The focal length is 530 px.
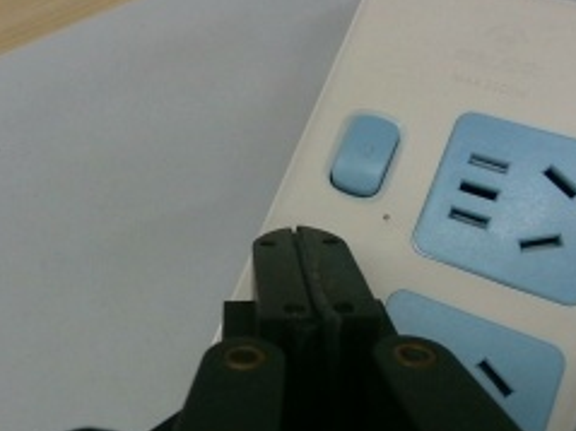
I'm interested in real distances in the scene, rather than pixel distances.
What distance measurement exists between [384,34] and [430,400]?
9.2cm

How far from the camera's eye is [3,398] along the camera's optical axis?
0.475 ft

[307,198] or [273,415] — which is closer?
[273,415]

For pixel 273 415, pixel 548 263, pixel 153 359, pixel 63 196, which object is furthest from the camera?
pixel 63 196

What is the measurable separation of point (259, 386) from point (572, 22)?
108mm

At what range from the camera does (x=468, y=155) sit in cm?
11.4

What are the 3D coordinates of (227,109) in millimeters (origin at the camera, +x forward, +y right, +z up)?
(162, -19, 33)

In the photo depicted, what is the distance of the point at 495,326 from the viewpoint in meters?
0.10

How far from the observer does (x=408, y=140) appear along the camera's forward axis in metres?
0.12

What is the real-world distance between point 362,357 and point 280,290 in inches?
0.63

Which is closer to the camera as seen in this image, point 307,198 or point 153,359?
point 307,198

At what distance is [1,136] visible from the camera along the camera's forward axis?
0.569 feet

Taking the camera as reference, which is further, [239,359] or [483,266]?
[483,266]

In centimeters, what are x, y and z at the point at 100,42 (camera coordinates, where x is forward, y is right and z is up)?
(17.8, -6.5, 6.0)

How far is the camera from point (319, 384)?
0.07m

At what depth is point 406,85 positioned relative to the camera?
12.1 cm

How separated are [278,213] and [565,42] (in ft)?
0.24

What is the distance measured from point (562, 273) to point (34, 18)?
0.710 ft

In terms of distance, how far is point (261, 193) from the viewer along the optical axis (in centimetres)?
15.2

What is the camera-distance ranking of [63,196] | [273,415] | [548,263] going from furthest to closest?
[63,196], [548,263], [273,415]

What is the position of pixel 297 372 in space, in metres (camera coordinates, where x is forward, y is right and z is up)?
(0.074, 0.001, -0.022)

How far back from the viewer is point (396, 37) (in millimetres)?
126

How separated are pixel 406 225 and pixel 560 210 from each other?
3.0cm
